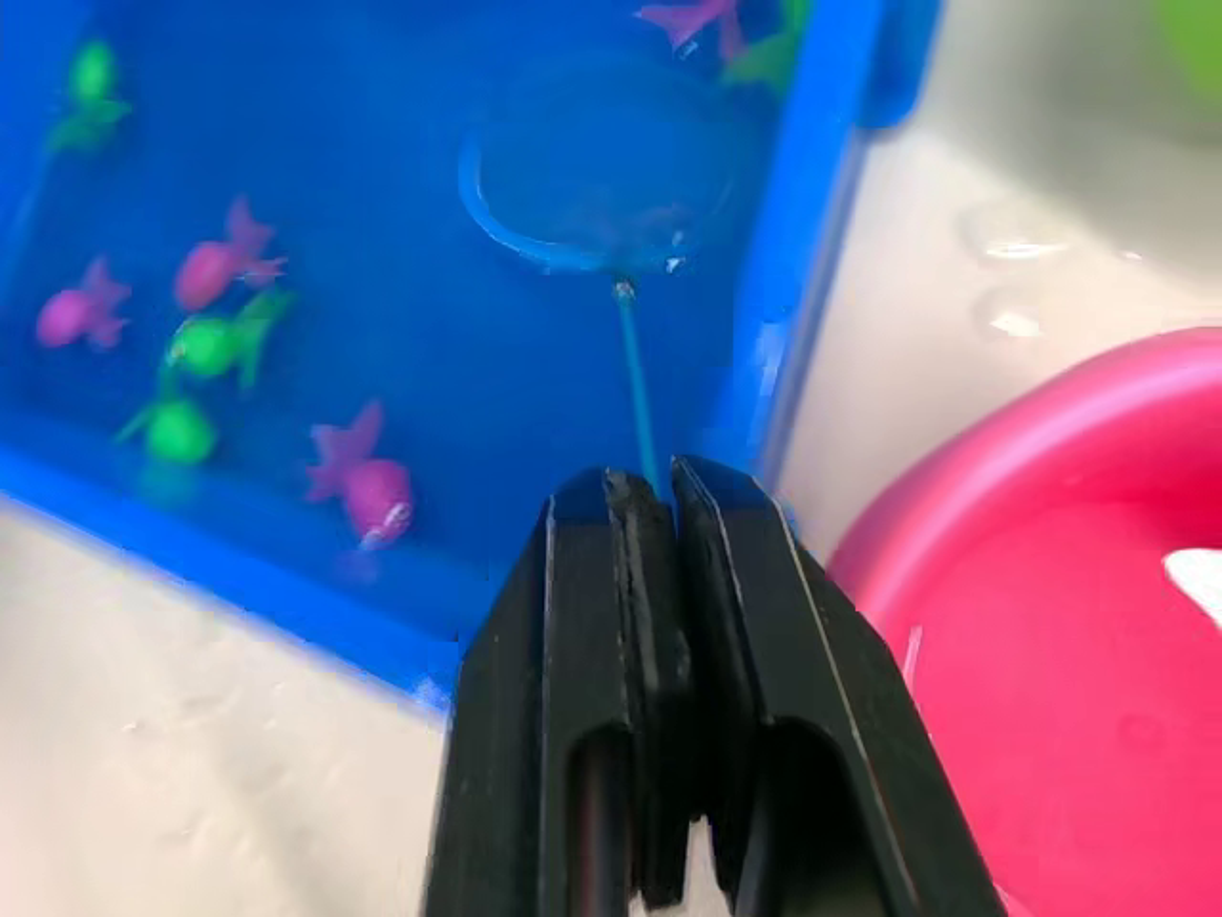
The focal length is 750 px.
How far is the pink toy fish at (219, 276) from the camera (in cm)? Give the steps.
True size ≈ 3.6 cm
Edges: (187, 309), (268, 228)
Size in pixels = √((268 − 187)² + (309 − 228)²) = 115 px
Distance = focal length × true size ÷ size in pixels = 750 × 3.6 ÷ 115 = 23.5 cm
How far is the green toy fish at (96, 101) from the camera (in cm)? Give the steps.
True size ≈ 3.6 cm
Edges: (82, 150), (112, 50)
Size in pixels = √((112 − 82)² + (150 − 50)²) = 104 px
Distance = focal length × true size ÷ size in pixels = 750 × 3.6 ÷ 104 = 26.0 cm
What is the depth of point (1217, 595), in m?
0.15
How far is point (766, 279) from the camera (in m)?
0.11
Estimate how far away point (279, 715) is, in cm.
23.6
